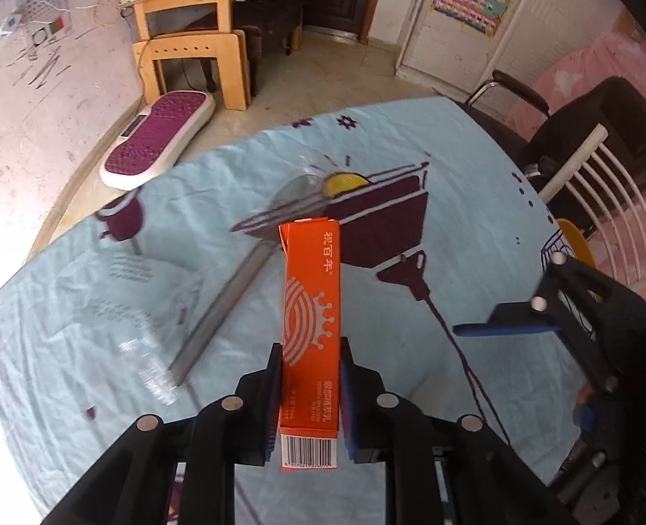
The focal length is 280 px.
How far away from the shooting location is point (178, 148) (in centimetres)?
102.8

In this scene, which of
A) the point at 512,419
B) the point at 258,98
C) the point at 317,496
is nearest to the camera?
the point at 317,496

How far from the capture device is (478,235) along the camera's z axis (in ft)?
0.660

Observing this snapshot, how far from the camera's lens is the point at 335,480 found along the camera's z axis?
4.60 inches

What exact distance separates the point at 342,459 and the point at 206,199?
0.183m

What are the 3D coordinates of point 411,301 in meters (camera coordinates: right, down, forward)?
(0.056, 0.024, 0.168)

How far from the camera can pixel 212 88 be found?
1304 mm

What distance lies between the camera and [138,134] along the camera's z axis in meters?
0.989

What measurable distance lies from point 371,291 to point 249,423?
113 millimetres

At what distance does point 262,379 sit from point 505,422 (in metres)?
0.174

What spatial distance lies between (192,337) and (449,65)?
7.489ft

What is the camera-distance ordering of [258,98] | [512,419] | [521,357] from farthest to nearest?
1. [258,98]
2. [521,357]
3. [512,419]

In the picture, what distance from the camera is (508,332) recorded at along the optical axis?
0.113 metres

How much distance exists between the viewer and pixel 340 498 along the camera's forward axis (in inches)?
4.42

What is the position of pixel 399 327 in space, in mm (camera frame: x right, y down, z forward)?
(46, 38, 160)

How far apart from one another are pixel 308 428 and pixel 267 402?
1.08 inches

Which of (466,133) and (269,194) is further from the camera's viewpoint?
(466,133)

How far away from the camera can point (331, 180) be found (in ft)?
0.647

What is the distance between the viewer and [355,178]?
0.661 feet

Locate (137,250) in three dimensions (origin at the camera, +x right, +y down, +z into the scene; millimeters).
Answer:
(-121, -10, 153)

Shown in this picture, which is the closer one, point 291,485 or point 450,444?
point 450,444

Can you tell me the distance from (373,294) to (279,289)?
2.20 inches
